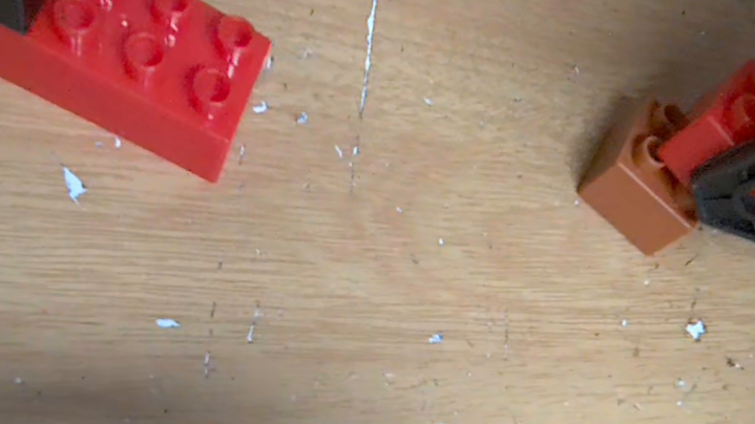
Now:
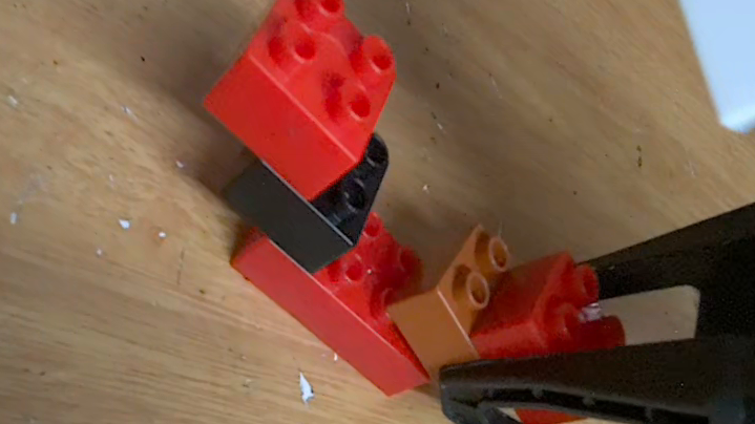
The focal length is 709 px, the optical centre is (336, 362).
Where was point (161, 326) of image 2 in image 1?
out of view
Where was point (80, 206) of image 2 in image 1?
out of view
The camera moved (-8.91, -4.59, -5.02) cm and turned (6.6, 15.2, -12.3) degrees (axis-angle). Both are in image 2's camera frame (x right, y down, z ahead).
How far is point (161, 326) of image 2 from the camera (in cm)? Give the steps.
Same point in image 1: out of view, so can't triangulate
Estimated depth ≈ 17.9 cm
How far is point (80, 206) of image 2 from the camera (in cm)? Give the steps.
Same point in image 1: out of view, so can't triangulate
Estimated depth ≈ 17.3 cm
